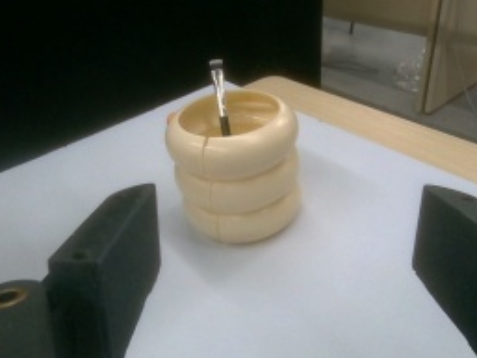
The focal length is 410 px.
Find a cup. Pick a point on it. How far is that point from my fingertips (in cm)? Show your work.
Where the fingertips would meet: pixel (281, 205), depth ≈ 11.2 cm
Cup: pixel (234, 169), depth ≈ 28.6 cm
Ahead = object depth - fingertip depth = 28.6 - 11.2 = 17.4 cm
Right of the fingertips ≈ -1.9 cm
Down from the fingertips ≈ -1.5 cm
Straight-line distance = √(ahead² + right² + down²) = √(17.4² + (-1.9)² + (-1.5)²) = 17.6 cm
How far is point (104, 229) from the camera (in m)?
0.076
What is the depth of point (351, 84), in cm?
219.9
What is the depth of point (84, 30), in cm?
86.8
